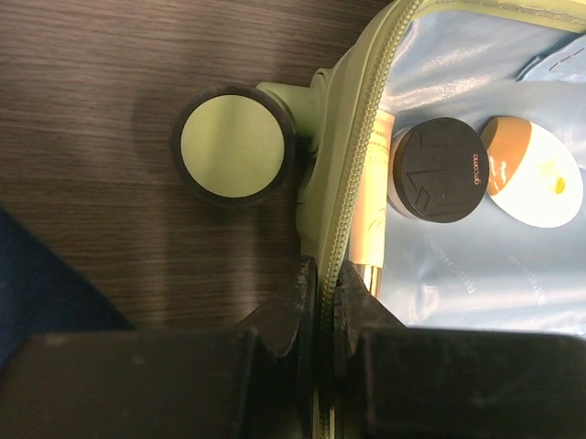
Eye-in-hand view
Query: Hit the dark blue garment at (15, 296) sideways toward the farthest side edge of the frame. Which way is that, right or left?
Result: right
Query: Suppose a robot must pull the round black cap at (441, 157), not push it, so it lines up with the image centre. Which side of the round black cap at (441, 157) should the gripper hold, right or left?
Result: left
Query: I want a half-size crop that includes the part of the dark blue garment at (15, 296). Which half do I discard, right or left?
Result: right
